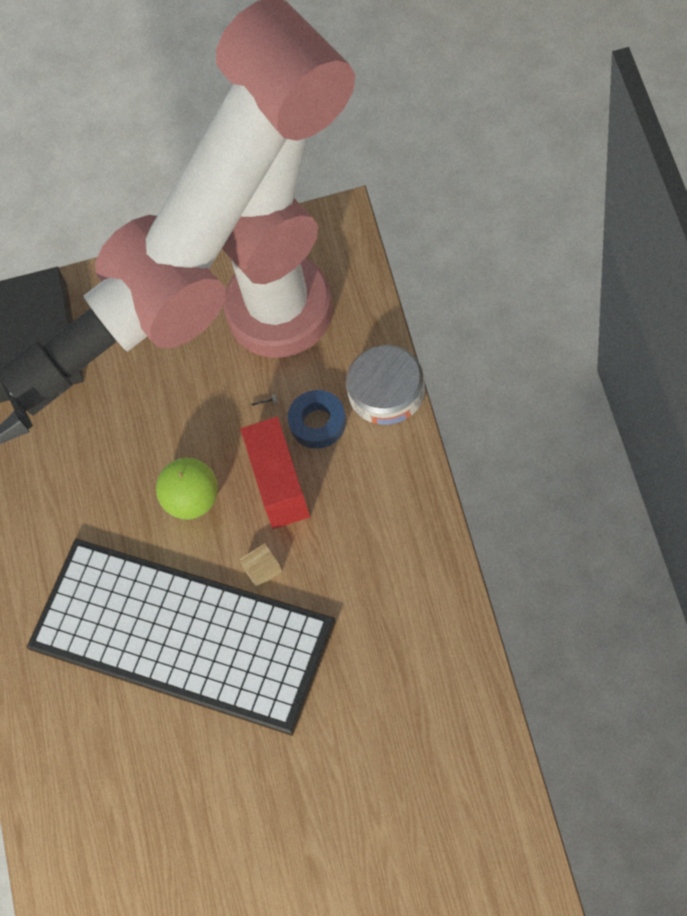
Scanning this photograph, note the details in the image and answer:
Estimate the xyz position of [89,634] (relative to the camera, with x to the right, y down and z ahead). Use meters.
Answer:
(-0.266, 0.185, 1.828)

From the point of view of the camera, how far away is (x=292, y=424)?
74.98 inches

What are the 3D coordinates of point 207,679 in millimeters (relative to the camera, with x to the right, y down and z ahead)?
(-139, 228, 1792)

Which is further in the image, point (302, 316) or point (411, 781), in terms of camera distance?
point (302, 316)

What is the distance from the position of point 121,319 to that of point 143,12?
1.456 metres

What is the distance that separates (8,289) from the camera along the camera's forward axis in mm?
1993

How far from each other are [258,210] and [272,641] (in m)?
0.442

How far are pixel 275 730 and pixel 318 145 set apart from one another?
135.5cm

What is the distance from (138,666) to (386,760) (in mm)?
276

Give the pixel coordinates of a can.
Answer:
[385, 385]

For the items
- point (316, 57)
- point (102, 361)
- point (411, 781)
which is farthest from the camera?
point (102, 361)

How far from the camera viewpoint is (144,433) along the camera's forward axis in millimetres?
1941

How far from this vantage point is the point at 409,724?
1767 millimetres

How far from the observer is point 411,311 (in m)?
2.721

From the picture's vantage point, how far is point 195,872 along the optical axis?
1726 mm

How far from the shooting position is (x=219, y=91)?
294.3 centimetres

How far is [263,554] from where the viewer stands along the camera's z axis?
1.839m
